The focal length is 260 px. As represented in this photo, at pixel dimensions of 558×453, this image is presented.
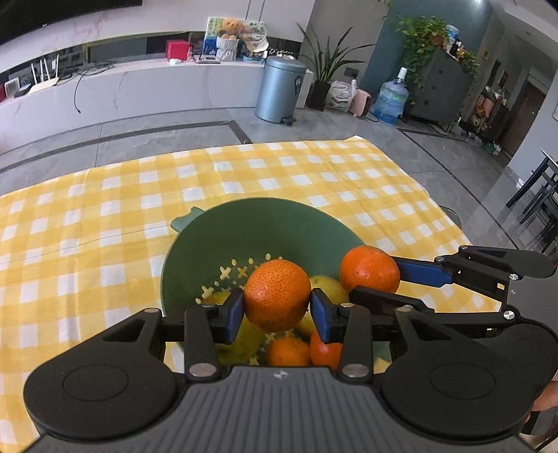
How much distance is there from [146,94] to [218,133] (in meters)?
0.515

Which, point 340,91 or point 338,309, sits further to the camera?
point 340,91

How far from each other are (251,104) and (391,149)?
3.435 ft

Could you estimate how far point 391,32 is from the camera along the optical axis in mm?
1688

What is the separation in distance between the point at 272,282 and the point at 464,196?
6.720 feet

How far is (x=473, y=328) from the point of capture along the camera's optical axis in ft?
0.324

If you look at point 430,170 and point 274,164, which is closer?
point 274,164

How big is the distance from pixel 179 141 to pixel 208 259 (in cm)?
111.7

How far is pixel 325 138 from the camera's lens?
152.5 cm

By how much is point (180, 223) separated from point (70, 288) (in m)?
0.163

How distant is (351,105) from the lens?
193.0 cm

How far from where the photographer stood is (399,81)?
1904 mm

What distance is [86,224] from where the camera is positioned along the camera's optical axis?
0.274 meters

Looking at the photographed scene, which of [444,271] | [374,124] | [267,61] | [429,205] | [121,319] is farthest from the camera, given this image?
[374,124]

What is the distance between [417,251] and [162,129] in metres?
1.324

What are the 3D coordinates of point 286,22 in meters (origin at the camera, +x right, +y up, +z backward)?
(0.044, 1.496, -1.394)

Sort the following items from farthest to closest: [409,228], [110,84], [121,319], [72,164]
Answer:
[110,84] → [72,164] → [409,228] → [121,319]

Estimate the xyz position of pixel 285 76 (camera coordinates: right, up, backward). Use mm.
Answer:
(29, 887, -1287)

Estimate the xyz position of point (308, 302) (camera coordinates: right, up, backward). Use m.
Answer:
(0.016, -0.039, -0.143)

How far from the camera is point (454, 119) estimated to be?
8.901 feet

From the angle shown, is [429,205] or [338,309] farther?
[429,205]

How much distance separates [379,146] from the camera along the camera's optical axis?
1677 mm

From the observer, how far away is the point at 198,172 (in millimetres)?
390
